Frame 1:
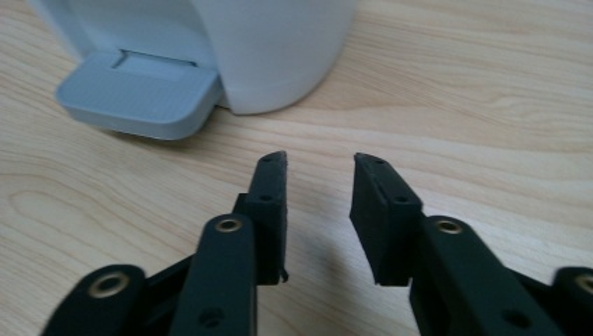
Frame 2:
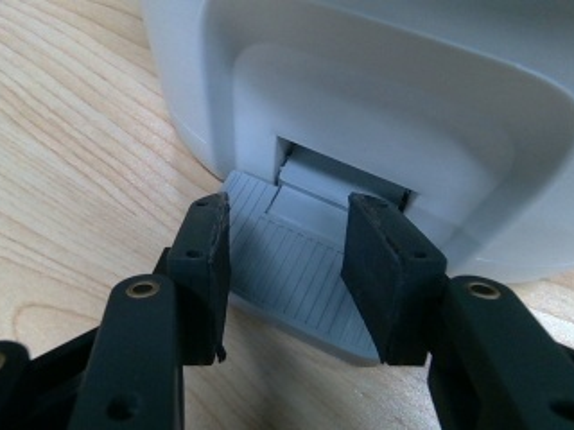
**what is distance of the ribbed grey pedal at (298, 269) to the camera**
97 mm.

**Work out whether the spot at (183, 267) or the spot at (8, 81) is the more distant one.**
The spot at (8, 81).

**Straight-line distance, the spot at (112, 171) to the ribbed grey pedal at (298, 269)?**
83 mm.

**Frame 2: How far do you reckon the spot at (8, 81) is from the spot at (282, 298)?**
155 mm.

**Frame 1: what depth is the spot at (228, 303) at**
50 mm.

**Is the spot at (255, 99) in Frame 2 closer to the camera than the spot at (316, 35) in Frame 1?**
Yep.

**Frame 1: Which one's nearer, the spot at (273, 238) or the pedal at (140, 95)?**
The spot at (273, 238).

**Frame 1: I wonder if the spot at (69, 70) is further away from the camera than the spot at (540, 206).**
Yep.

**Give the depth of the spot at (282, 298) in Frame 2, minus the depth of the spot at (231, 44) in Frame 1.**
-27 mm.

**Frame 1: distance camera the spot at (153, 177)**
145 mm.

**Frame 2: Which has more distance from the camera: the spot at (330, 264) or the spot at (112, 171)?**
The spot at (112, 171).

